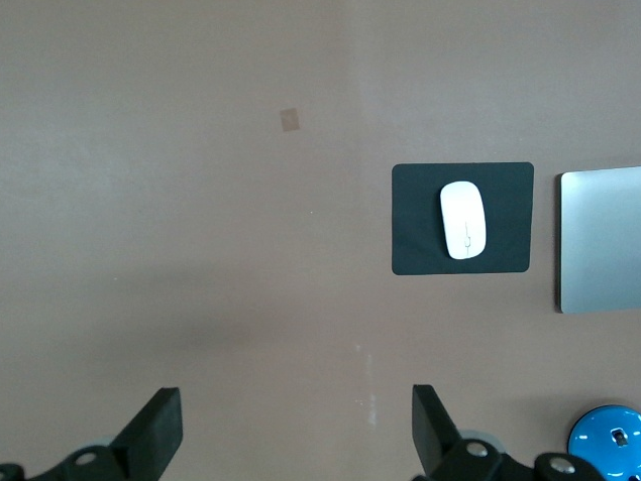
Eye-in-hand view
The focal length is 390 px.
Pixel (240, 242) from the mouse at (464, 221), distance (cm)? That's roughly 32.7 centimetres.
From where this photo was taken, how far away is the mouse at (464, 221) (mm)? I'd estimate 565 millimetres.
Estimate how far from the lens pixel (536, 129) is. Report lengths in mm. Maybe 553 millimetres.
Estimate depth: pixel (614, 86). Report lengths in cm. Approximately 54.3 centimetres.
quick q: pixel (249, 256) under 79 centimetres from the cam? Yes
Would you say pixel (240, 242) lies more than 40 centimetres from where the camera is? Yes
